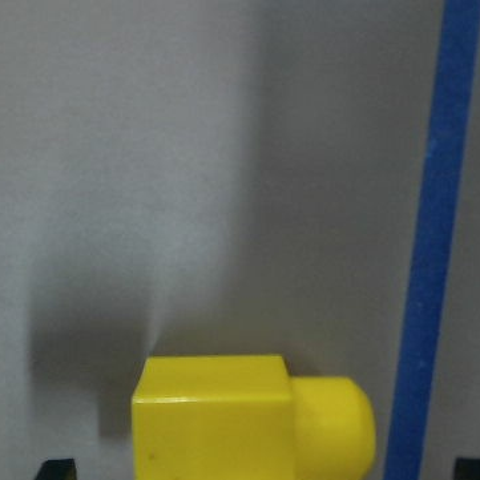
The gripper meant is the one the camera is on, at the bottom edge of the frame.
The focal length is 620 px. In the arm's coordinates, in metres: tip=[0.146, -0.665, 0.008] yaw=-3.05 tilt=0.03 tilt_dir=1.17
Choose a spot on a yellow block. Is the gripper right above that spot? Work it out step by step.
Yellow block: pixel (232, 471)
Spot straight below the gripper: (269, 467)
Offset right in the picture ≈ -0.010 m
Offset up in the picture ≈ 0.009 m
Picture right, in the arm's axes = (cos(yaw), sin(yaw)) = (cos(-3.05), sin(-3.05)) = (-0.996, -0.091)
Picture up, in the arm's axes = (-sin(yaw), cos(yaw)) = (0.091, -0.996)
Move = offset right * picture right + offset up * picture up = -0.010 * (-0.996, -0.091) + 0.009 * (0.091, -0.996) = (0.011, -0.008) m
Target = tip + move = (0.146, -0.665) + (0.011, -0.008) = (0.157, -0.673) m
Length of the move = sqrt(0.011^2 + (-0.008)^2) = 0.014 m
Lined up (within 0.02 m)? 0.014 < 0.02, so yes
